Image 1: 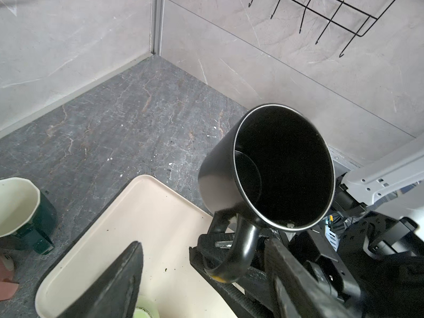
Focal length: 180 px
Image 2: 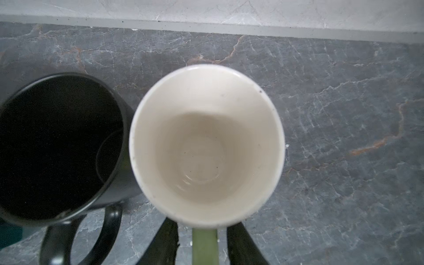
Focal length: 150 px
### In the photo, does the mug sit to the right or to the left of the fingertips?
Left

